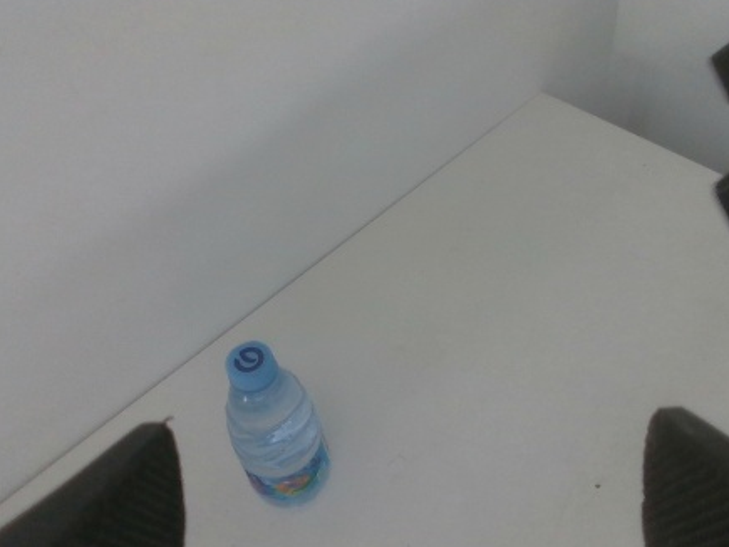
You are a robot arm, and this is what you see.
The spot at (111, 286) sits 611 mm from the camera.
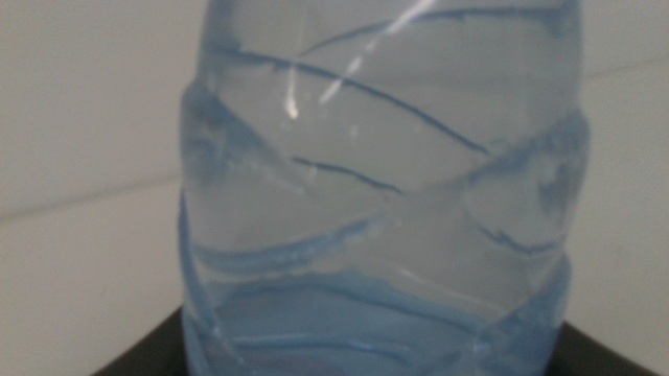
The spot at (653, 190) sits 289 mm from the camera.
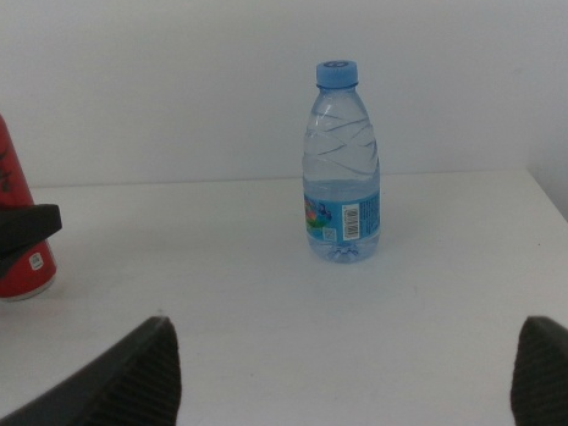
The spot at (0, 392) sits 371 mm from the camera.
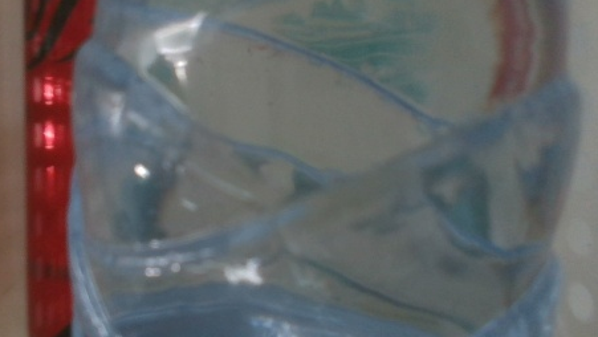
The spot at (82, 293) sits 221 mm from the camera.
